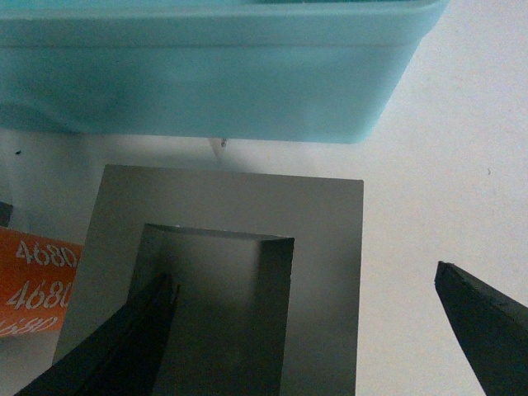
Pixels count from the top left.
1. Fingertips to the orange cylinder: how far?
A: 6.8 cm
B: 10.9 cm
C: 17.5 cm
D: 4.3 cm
B
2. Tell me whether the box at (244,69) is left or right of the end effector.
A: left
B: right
A
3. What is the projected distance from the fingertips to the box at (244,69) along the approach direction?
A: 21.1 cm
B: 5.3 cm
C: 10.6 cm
B
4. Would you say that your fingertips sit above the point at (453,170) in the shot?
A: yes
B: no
B
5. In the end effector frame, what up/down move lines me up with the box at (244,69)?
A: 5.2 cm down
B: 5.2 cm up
B
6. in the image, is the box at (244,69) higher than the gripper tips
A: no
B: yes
B
